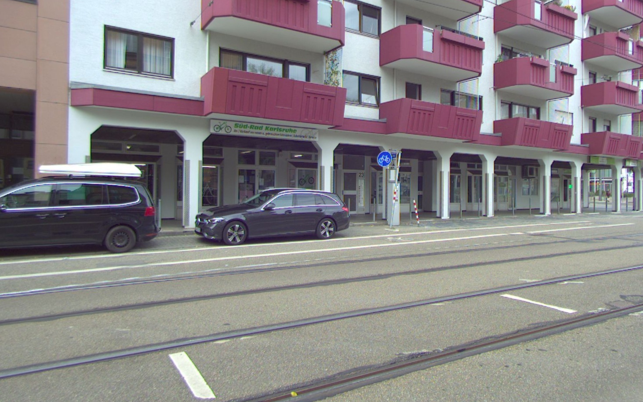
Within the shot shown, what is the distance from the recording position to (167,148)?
17219 mm

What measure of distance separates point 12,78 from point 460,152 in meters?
18.3

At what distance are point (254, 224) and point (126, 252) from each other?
3230 mm

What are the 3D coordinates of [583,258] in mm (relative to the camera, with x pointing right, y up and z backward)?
(5366, -1131, -8783)

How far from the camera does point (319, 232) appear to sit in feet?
43.1

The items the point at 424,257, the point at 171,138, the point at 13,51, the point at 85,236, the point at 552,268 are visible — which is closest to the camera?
the point at 552,268

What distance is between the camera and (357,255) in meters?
9.07

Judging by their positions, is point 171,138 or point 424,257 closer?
point 424,257

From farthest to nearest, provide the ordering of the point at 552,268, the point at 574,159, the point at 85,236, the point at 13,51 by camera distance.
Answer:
the point at 574,159 > the point at 13,51 > the point at 85,236 > the point at 552,268

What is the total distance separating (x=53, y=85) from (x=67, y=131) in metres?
1.21

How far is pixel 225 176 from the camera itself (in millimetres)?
18467

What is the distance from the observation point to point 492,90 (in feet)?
70.4

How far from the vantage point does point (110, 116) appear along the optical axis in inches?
495

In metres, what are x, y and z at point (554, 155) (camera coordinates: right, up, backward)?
(13.45, 2.49, -24.49)

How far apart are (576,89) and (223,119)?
22296 millimetres

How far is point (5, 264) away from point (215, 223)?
4538 millimetres

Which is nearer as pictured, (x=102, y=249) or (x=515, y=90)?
(x=102, y=249)

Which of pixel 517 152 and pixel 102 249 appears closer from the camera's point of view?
pixel 102 249

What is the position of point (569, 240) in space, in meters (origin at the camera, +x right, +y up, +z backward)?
(6.75, -1.03, -11.63)

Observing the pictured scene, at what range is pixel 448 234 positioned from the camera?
13060 mm

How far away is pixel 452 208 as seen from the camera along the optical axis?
985 inches

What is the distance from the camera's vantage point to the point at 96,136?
1592 cm

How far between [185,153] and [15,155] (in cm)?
758
